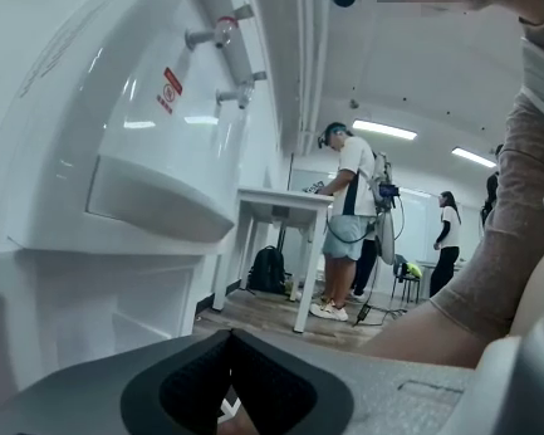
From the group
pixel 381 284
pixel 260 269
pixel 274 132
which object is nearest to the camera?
pixel 260 269

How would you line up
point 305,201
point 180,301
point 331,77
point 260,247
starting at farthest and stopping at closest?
1. point 331,77
2. point 260,247
3. point 305,201
4. point 180,301

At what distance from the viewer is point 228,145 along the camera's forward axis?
0.337 meters

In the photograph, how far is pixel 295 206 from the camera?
1.118m

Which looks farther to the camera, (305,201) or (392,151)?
(392,151)

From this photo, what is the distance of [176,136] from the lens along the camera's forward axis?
7.49 inches

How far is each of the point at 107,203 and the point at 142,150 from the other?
8.0cm

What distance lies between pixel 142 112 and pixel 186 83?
92mm

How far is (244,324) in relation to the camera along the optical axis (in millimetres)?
954

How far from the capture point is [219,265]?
111.0 centimetres

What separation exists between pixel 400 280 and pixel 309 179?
9.361 ft

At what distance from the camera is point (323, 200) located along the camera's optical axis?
1086mm

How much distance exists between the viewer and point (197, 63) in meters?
0.205

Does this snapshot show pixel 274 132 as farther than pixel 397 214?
No

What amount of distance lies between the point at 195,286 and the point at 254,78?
381 millimetres

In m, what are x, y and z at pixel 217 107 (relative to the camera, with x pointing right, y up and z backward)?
(-0.083, 0.185, -0.285)

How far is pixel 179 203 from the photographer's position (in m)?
0.128

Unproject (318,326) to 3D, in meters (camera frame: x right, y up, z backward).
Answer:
(0.360, -0.771, -1.258)

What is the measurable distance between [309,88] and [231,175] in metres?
3.033

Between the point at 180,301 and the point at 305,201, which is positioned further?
the point at 305,201

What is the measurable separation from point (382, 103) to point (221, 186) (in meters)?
4.688

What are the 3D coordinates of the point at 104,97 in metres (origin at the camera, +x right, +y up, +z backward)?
(-0.090, 0.072, -0.072)

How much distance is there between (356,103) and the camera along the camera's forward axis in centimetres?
299.1
